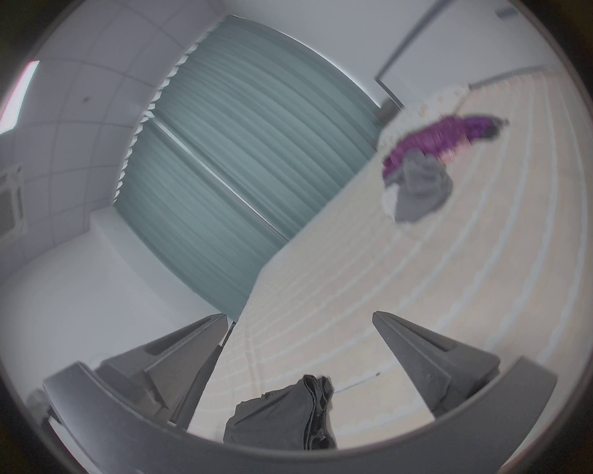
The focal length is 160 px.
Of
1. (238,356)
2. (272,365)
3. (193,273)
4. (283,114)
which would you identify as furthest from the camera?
(193,273)

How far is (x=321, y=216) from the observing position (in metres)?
1.157

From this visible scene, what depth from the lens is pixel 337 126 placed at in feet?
4.350

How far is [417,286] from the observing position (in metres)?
0.243

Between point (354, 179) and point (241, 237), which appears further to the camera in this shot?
point (241, 237)

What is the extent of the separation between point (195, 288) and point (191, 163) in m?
1.726

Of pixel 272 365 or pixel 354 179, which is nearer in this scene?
pixel 272 365

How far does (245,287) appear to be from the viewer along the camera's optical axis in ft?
6.568

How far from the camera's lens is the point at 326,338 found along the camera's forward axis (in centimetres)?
32.6

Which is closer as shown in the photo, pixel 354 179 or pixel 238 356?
pixel 238 356

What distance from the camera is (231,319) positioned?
2.225 m

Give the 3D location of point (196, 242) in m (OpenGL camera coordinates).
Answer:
(-1.259, -0.065, -1.827)

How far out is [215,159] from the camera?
147.0cm

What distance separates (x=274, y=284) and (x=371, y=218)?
2.052 ft

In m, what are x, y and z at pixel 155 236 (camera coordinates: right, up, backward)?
(-2.002, 0.011, -1.822)

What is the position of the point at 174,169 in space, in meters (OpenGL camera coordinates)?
(-1.436, 0.792, -1.511)

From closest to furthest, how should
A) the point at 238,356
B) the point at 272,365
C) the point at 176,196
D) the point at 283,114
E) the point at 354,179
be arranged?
the point at 272,365 < the point at 238,356 < the point at 354,179 < the point at 283,114 < the point at 176,196

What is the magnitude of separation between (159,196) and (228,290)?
5.107ft

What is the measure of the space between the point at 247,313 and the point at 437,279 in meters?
0.930

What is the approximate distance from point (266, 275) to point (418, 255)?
1.091 meters

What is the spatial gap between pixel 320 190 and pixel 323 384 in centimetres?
152.6

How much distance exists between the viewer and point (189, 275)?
2.009 meters

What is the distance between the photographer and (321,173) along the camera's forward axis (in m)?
1.494
